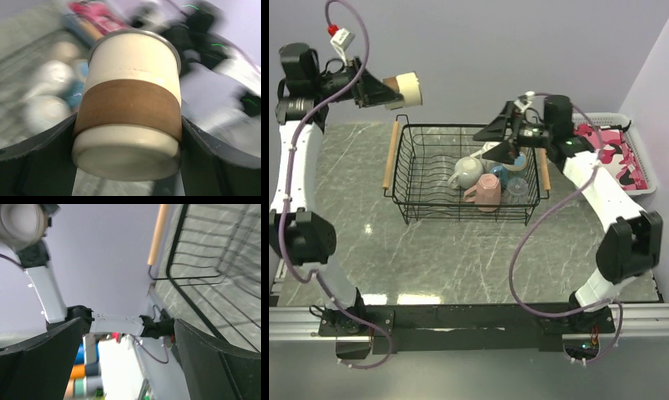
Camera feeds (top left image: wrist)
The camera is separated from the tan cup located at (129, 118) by 9.7 cm.
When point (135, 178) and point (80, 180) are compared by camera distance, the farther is point (80, 180).
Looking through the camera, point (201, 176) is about 8.8 cm away.
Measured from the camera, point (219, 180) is 6.8 cm away.
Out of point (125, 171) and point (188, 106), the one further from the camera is point (188, 106).
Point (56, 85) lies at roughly 48.4 cm from the camera.
